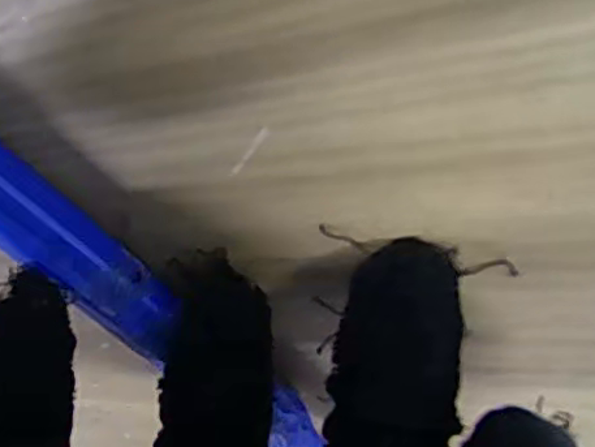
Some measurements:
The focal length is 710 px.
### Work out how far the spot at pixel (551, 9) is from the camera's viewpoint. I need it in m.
0.085 meters.

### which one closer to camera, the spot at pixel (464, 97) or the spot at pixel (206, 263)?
The spot at pixel (464, 97).

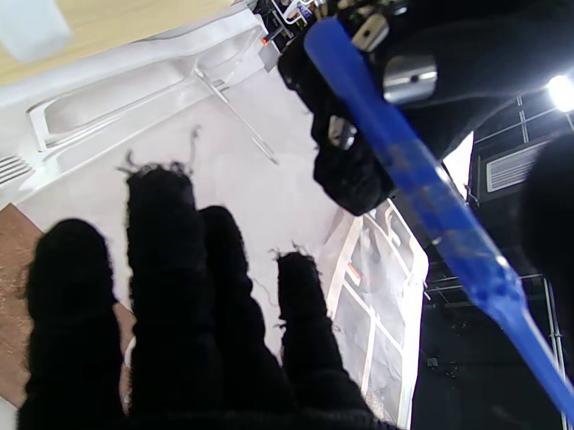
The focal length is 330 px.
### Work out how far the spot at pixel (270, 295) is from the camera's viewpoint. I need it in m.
0.666 meters.

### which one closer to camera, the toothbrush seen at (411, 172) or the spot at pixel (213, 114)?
The toothbrush seen at (411, 172).

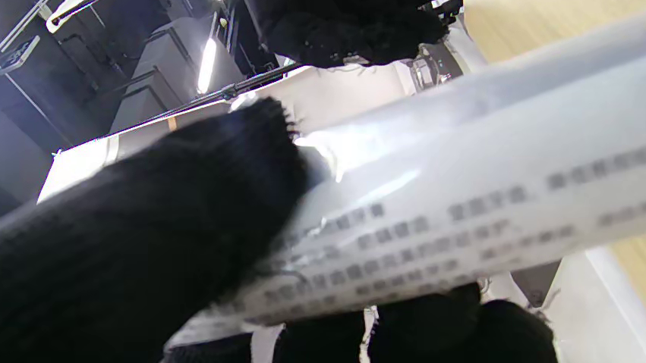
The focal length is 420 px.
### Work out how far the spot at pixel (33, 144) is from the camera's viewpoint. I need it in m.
3.577 meters.

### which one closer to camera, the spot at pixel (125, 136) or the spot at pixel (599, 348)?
The spot at pixel (599, 348).

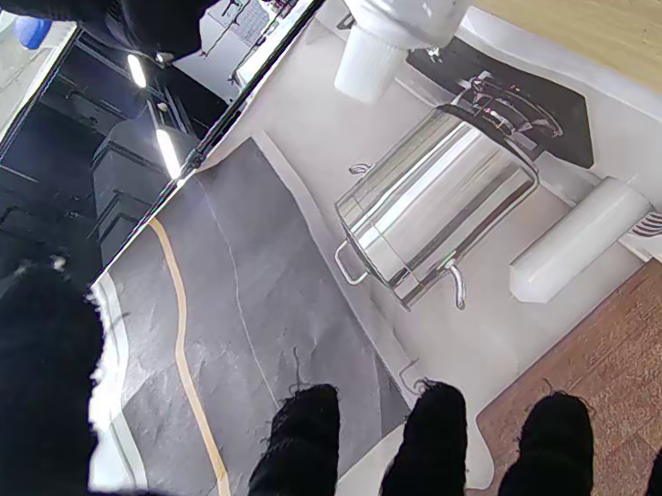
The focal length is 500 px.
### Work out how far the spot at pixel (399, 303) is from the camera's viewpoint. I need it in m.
0.648 meters.

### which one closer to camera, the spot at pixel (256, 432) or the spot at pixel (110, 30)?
The spot at pixel (110, 30).

